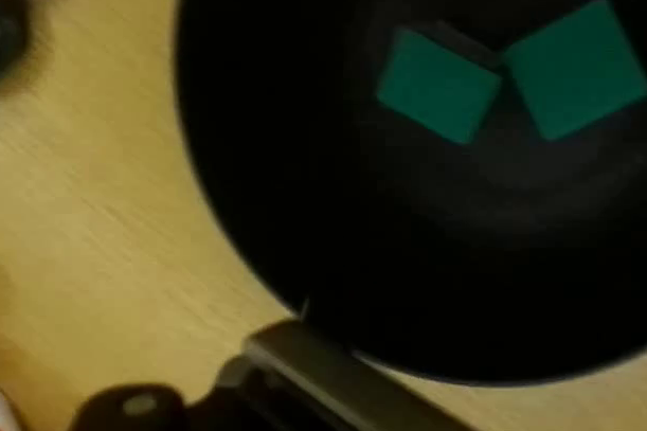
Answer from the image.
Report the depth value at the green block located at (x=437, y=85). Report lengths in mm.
roughly 232 mm
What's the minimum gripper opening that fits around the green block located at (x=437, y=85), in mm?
roughly 23 mm
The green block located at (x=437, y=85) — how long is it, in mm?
roughly 33 mm
